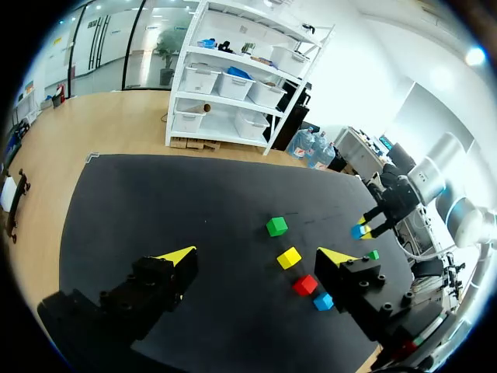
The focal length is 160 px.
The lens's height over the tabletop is 27.5 centimeters.
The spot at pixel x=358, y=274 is 22.9 centimeters above the tabletop.
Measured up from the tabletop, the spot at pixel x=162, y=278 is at 19.0 centimeters.
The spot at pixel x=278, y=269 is 0.0 centimeters above the tabletop.
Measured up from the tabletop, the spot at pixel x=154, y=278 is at 18.7 centimeters.
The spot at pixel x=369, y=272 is 23.2 centimeters above the tabletop.
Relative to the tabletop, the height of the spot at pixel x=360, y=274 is 23.0 centimeters.
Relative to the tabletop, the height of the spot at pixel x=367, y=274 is 23.1 centimeters.
